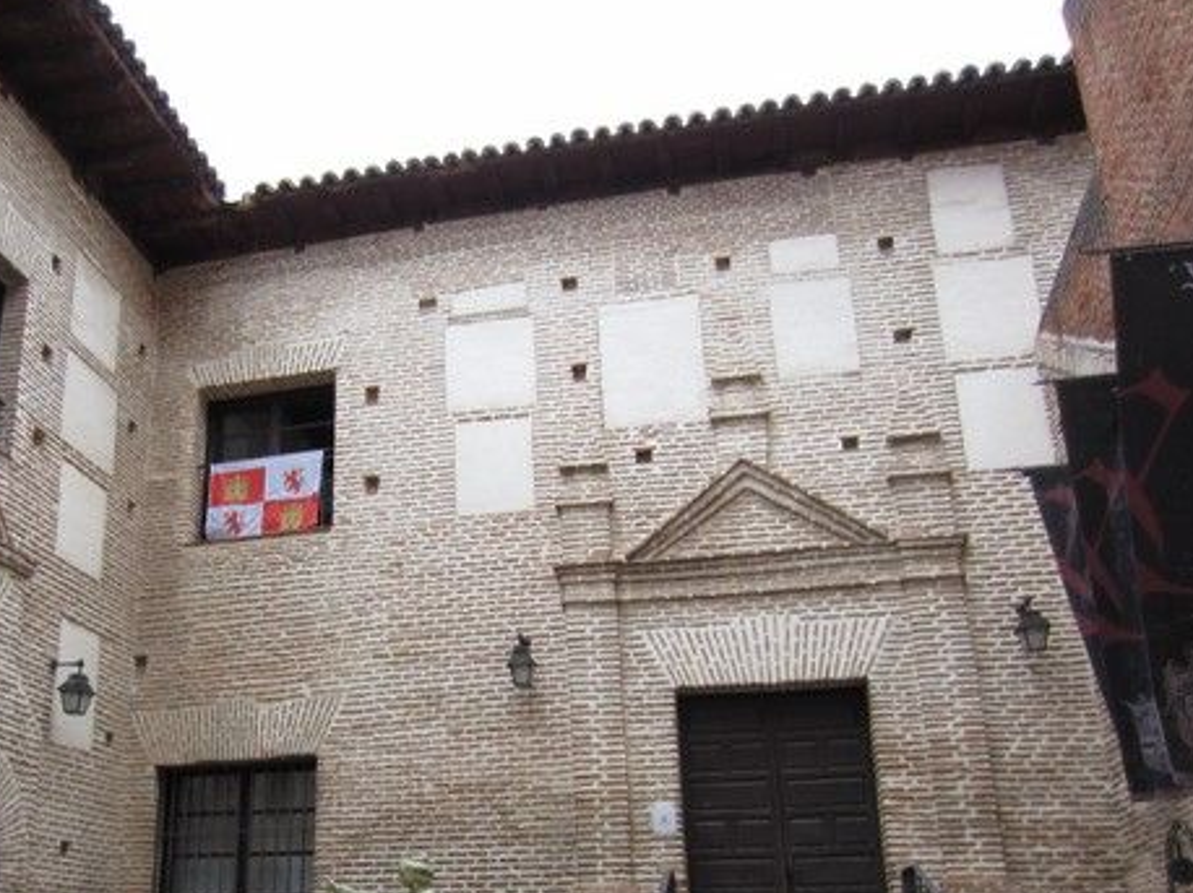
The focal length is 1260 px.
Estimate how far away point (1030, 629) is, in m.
9.031
